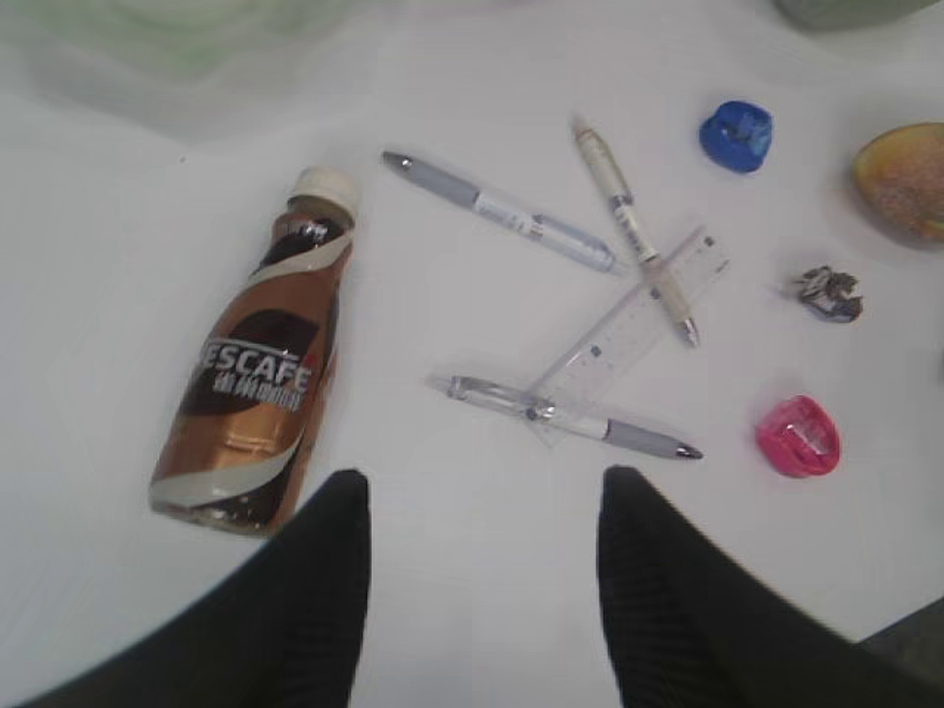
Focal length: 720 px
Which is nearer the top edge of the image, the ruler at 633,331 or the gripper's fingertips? the ruler at 633,331
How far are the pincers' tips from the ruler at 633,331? 28.4 cm
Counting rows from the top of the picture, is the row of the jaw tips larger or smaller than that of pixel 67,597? smaller
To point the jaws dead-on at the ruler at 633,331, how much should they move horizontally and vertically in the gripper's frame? 8.2 cm to the right; 6.8 cm down
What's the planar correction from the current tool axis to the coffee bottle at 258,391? 8.9 cm to the left; 5.5 cm down
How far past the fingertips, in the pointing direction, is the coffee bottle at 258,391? 16.1 cm
